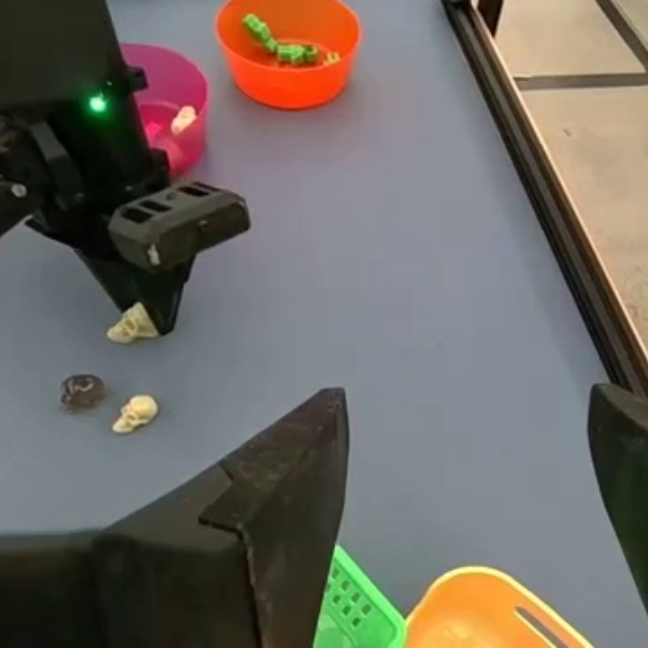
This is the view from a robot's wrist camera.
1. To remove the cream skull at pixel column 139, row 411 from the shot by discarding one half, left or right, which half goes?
Left.
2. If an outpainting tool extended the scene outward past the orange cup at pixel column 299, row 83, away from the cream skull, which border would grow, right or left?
Right.
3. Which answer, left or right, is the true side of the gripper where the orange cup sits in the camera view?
Left.
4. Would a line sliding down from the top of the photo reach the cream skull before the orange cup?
No.
